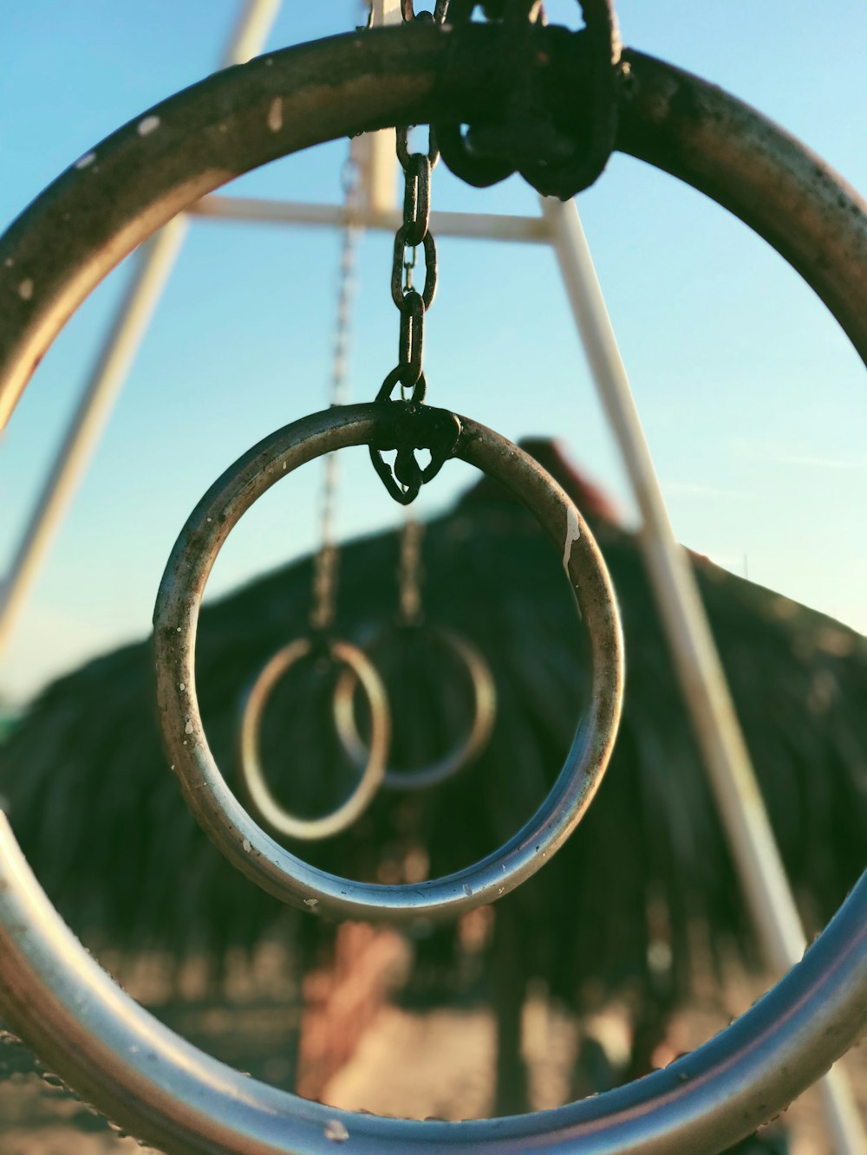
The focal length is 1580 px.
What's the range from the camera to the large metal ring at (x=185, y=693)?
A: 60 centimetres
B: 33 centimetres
A
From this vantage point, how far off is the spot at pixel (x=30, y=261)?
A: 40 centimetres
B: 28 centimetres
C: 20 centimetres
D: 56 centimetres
D
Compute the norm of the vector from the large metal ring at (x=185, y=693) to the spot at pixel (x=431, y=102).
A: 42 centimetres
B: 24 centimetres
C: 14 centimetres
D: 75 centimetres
B
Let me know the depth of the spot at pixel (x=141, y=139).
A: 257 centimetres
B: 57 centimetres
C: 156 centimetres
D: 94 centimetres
B
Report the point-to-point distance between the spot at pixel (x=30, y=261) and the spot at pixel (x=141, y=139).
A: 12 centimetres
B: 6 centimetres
B
